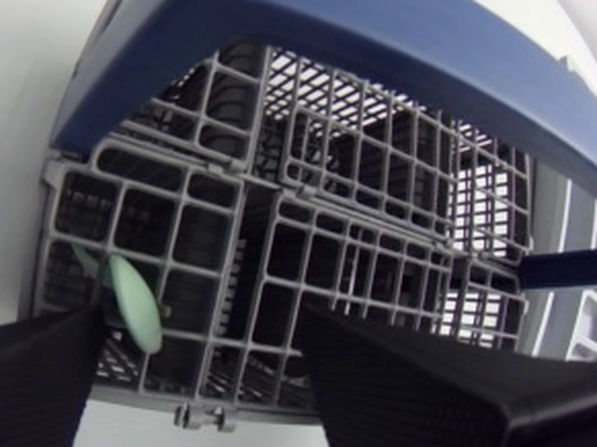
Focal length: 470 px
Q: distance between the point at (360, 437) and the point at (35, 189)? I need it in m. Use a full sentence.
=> The distance of the point at (360, 437) from the point at (35, 189) is about 0.202 metres.
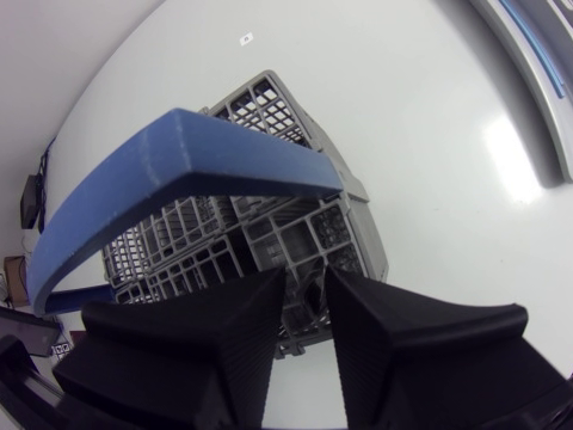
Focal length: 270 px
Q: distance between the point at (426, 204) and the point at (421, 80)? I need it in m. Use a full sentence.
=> The distance of the point at (426, 204) from the point at (421, 80) is about 0.118 metres.
